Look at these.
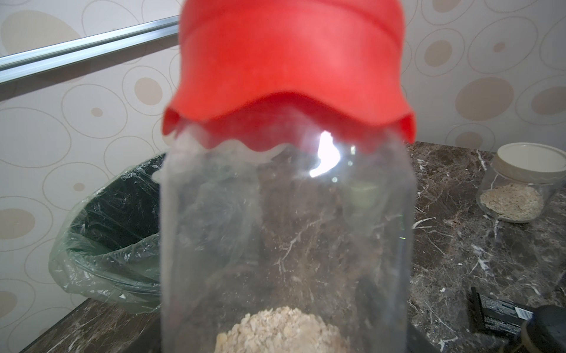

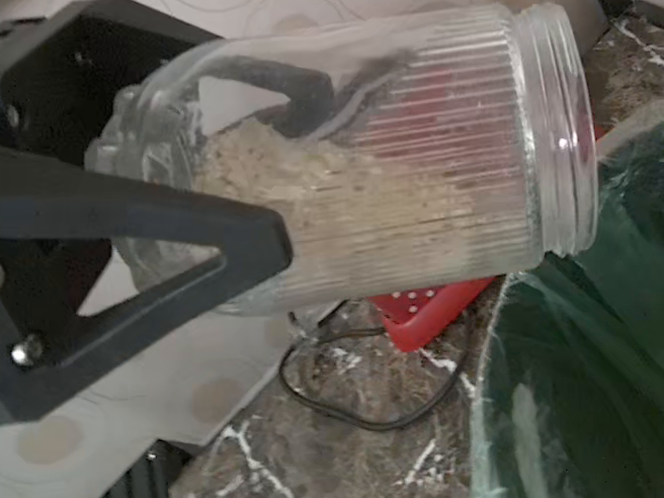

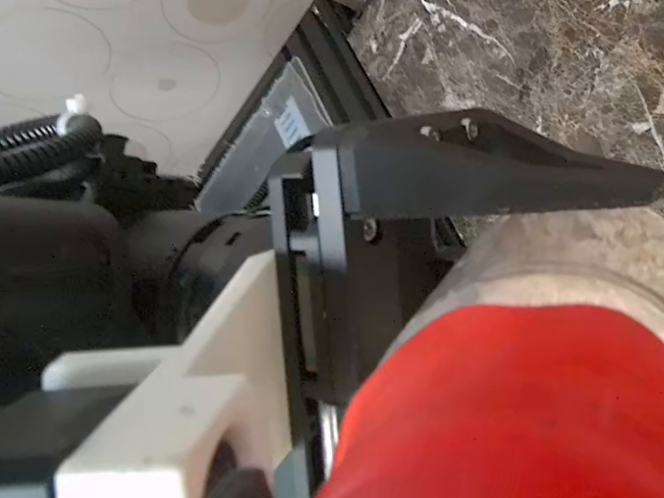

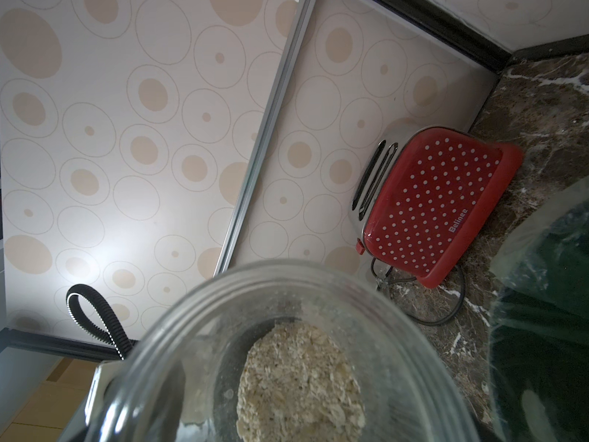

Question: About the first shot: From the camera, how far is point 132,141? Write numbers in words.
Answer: Forty-eight centimetres.

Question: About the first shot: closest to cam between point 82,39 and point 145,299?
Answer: Point 145,299.

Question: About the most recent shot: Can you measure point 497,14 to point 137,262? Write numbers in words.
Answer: Ninety-one centimetres.

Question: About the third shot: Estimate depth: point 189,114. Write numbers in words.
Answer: Eighty-two centimetres.

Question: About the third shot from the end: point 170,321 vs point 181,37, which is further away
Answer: Point 181,37.

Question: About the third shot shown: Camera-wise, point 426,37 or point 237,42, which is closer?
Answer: Point 426,37.

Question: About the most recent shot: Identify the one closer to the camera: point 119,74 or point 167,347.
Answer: Point 167,347.

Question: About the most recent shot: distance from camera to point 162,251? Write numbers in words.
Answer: Sixty-three centimetres.

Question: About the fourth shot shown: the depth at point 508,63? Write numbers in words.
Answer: Fifty-three centimetres.

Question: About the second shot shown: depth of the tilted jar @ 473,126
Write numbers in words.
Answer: Eighteen centimetres.

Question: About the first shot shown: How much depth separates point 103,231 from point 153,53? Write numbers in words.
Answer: Twenty centimetres.

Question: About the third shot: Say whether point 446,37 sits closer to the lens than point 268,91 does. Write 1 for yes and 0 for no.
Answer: 1

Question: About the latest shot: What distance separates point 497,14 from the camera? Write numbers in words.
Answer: Forty-five centimetres.

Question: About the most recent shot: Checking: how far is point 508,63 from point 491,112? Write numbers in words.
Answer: Eleven centimetres.

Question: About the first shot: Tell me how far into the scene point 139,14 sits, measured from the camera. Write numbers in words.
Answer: Forty-three centimetres.

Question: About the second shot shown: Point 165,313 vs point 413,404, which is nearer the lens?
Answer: Point 165,313.

